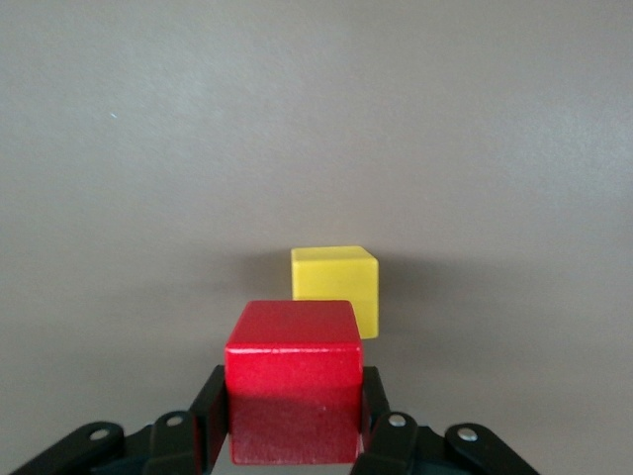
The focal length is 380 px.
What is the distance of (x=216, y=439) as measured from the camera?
13.2 centimetres

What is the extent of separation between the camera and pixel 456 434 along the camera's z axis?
10.6 centimetres

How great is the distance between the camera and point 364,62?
25.2 cm

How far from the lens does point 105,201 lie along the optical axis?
252 mm

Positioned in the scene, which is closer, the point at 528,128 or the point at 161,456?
the point at 161,456

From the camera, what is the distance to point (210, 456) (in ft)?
0.413

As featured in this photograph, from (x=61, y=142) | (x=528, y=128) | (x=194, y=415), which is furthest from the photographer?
(x=528, y=128)

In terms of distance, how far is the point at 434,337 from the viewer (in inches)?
11.26

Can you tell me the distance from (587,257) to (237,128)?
27.1 cm

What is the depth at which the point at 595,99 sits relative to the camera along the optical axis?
0.267m

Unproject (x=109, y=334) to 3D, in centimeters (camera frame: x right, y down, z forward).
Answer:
(-14.7, 6.5, 26.6)

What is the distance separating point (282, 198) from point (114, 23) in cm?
14.9

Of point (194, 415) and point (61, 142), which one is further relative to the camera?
point (61, 142)

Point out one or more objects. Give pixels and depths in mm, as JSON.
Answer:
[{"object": "yellow block", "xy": [336, 287], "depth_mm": 222}, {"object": "red block", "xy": [294, 381], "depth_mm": 137}]

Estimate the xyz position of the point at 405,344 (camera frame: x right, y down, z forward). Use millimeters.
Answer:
(64, 77, 285)

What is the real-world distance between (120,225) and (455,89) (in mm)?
244

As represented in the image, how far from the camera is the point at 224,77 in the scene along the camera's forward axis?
0.246 meters

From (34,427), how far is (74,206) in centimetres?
16.4
